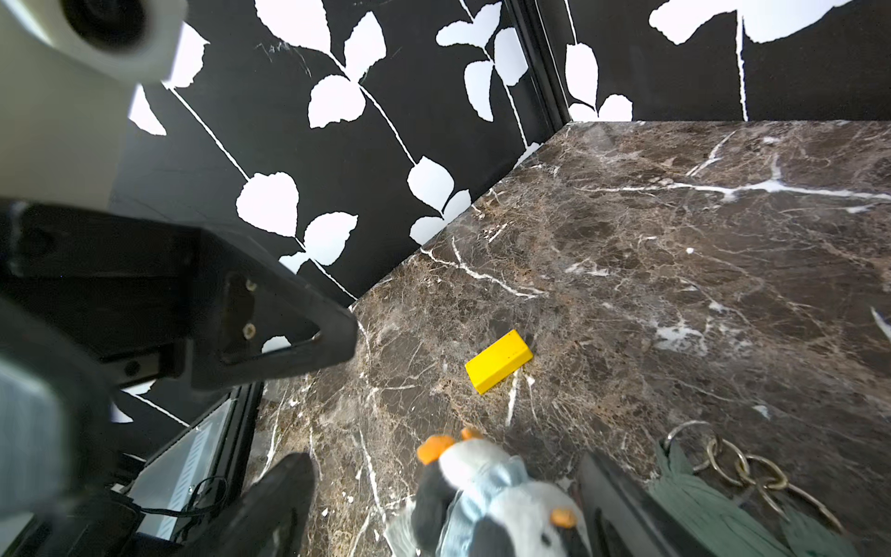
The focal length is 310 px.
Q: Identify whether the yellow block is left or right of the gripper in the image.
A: right
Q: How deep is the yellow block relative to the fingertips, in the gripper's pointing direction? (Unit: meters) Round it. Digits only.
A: 0.16
